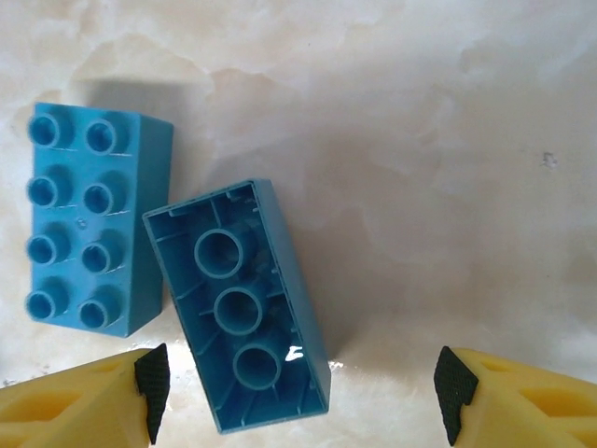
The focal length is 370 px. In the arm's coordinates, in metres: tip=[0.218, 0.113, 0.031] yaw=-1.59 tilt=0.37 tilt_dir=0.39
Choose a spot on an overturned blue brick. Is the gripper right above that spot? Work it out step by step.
Overturned blue brick: pixel (238, 308)
Where the gripper would land: (304, 354)
Error right in the image ≈ -0.019 m
Error up in the image ≈ 0.012 m
Image right, in the arm's axes = (cos(yaw), sin(yaw)) = (cos(-1.59), sin(-1.59)) = (-0.019, -1.000)
Image up, in the arm's axes = (-sin(yaw), cos(yaw)) = (1.000, -0.019)
Move = error right · image right + error up · image up = -0.019 · (-0.019, -1.000) + 0.012 · (1.000, -0.019) = (0.012, 0.019) m
Goal = tip + move = (0.218, 0.113) + (0.012, 0.019) = (0.230, 0.132) m
Distance to move = √(0.012² + 0.019²) = 0.022 m
Lined up (within 0.02 m)? 0.022 ≥ 0.02, so no
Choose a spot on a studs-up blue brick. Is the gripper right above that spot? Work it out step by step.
Studs-up blue brick: pixel (84, 233)
Where the gripper would land: (304, 354)
Error right in the image ≈ -0.062 m
Error up in the image ≈ 0.033 m
Image right, in the arm's axes = (cos(yaw), sin(yaw)) = (cos(-1.59), sin(-1.59)) = (-0.019, -1.000)
Image up, in the arm's axes = (-sin(yaw), cos(yaw)) = (1.000, -0.019)
Move = error right · image right + error up · image up = -0.062 · (-0.019, -1.000) + 0.033 · (1.000, -0.019) = (0.034, 0.061) m
Goal = tip + move = (0.218, 0.113) + (0.034, 0.061) = (0.252, 0.174) m
Distance to move = √(0.034² + 0.061²) = 0.070 m
Lined up (within 0.02 m)? 0.070 ≥ 0.02, so no
